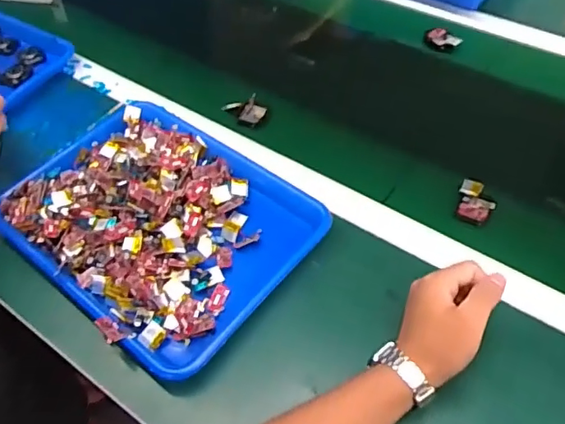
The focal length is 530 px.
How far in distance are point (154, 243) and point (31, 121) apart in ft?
0.992

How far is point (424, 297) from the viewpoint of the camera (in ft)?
1.470

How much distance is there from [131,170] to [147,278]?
5.42 inches

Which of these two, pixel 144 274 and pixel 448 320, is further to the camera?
pixel 144 274

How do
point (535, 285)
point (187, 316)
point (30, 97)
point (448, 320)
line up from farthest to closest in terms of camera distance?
1. point (30, 97)
2. point (535, 285)
3. point (187, 316)
4. point (448, 320)

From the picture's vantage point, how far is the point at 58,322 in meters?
0.681

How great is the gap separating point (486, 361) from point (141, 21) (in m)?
1.286

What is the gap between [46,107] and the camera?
2.356ft

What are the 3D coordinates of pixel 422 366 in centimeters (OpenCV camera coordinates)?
(11.3, 12.5, 43.0)

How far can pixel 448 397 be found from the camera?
0.463 metres

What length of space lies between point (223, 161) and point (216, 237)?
0.093m

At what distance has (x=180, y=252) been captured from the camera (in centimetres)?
55.3

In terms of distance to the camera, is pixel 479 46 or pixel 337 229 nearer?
pixel 337 229

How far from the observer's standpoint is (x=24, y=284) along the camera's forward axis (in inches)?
25.58

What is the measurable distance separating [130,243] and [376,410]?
28.8cm

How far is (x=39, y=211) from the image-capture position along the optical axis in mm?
574

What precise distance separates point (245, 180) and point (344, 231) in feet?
0.438

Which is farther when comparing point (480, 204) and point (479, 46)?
point (479, 46)

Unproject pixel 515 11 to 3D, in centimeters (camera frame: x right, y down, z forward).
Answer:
(40.3, -34.6, 92.3)

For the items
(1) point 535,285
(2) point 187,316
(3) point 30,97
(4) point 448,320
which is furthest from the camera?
(3) point 30,97

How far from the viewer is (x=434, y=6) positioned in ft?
2.819

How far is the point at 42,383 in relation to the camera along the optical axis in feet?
2.426

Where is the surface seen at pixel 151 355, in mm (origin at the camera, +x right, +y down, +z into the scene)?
(-121, 132, 484)
